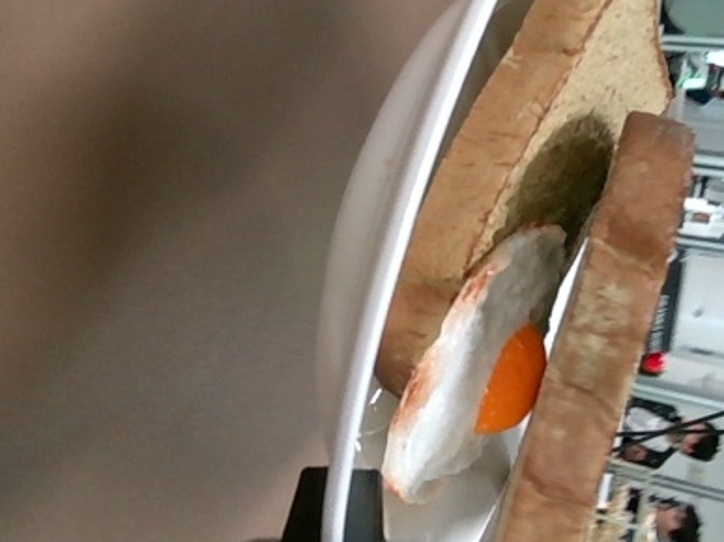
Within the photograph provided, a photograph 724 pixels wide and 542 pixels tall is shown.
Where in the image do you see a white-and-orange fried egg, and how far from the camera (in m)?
[474, 389], 0.180 m

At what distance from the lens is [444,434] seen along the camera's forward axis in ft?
0.583

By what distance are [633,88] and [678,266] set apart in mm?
638

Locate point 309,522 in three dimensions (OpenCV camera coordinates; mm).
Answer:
(-10, 47, 138)

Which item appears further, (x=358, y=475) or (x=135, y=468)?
(x=135, y=468)

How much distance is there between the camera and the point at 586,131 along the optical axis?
179 mm

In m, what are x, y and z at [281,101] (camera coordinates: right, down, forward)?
(-0.030, -0.063, 0.269)

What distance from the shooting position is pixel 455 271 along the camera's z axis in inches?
5.85

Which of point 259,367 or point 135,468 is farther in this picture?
point 259,367

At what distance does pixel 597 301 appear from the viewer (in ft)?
0.580

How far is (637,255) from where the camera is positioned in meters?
0.176

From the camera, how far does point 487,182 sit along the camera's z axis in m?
0.150

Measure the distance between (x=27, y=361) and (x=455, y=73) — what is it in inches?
5.20

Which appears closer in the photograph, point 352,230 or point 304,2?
point 352,230

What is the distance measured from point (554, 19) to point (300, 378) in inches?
7.94

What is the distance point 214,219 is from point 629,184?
133mm

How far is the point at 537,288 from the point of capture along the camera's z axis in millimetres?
188

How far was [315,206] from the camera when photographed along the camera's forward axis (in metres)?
0.304
